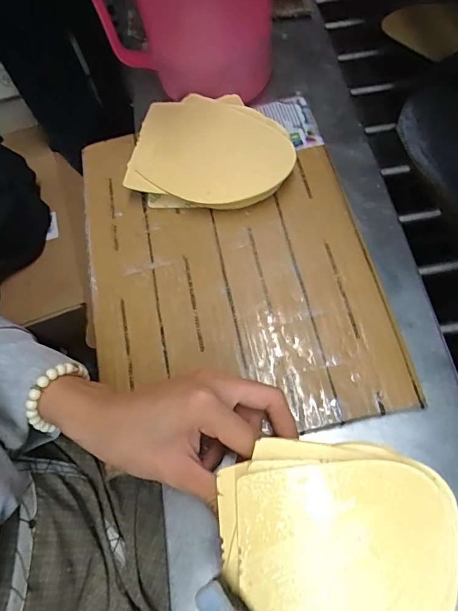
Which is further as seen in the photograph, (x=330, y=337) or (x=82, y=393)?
(x=330, y=337)

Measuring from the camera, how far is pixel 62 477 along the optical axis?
1.216 ft

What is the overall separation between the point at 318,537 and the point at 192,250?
0.816 feet

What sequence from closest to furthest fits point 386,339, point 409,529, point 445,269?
point 409,529, point 386,339, point 445,269

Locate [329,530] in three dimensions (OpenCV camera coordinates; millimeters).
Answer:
(54, 119, 217)

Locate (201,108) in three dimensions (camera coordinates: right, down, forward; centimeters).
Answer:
(-2.6, -19.4, 41.8)

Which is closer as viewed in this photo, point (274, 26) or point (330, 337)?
point (330, 337)

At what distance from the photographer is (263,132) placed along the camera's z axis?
0.389 meters

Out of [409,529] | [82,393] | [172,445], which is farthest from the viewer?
[82,393]

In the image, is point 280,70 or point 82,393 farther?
point 280,70

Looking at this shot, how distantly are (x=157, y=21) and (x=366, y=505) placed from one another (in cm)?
42.9

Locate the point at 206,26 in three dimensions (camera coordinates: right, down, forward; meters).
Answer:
(-0.019, -0.251, 0.385)

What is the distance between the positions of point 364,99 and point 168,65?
255 millimetres

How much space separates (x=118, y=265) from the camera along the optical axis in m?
0.381

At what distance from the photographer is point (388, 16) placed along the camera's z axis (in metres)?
0.544

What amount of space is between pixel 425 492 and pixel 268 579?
3.74 inches

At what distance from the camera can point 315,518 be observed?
22.0 centimetres

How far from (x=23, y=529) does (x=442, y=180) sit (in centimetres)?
49.8

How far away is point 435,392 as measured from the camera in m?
0.311

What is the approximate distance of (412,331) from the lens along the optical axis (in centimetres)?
33.4

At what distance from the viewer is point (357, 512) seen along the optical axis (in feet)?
0.714

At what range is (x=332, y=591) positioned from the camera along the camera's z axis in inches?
8.09

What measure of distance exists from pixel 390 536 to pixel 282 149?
31.4 cm
